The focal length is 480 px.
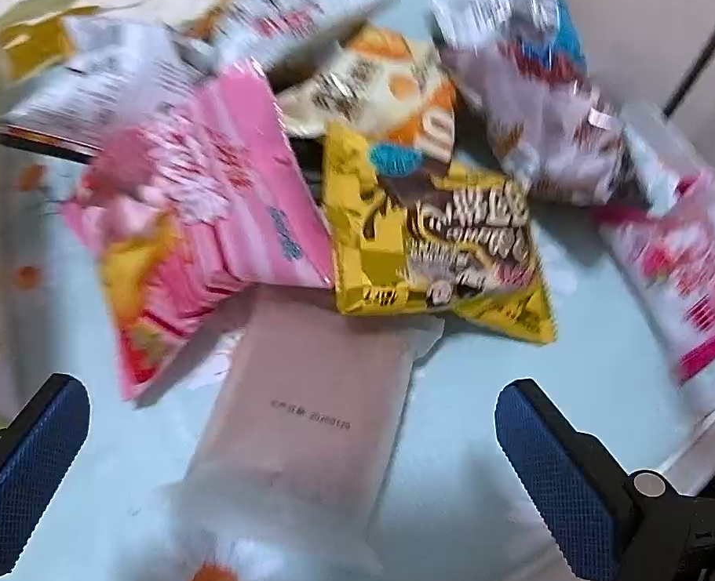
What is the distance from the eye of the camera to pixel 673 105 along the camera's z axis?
47.7 centimetres

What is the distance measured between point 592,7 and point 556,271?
2.414ft

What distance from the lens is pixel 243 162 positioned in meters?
0.178

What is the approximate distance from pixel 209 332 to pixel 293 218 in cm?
6.2

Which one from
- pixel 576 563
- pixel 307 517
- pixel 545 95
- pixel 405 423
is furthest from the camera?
pixel 545 95

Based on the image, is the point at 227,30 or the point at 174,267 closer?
the point at 174,267

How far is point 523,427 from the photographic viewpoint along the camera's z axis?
0.101 meters

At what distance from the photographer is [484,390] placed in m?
0.198

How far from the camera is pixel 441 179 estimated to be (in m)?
0.197

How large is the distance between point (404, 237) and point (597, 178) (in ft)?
0.343

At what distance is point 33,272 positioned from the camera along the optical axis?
0.653ft

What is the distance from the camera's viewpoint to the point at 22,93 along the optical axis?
260 mm

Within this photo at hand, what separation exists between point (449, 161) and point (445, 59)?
64mm

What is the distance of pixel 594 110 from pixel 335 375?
17.1 centimetres

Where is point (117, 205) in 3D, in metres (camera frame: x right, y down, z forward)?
(-0.093, -0.032, 0.169)

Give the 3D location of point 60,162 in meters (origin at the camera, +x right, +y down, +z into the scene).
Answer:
(-0.170, -0.072, 0.232)

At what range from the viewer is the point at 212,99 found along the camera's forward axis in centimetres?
18.6

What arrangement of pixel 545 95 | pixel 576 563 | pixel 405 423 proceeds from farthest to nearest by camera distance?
pixel 545 95 → pixel 405 423 → pixel 576 563

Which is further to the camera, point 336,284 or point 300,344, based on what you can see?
point 300,344

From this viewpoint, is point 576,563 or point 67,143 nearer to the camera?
point 576,563

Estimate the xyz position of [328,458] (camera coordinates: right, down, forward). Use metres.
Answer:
(-0.010, 0.064, 0.176)

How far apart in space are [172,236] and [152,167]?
28 millimetres

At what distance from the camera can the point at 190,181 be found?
16.7 centimetres
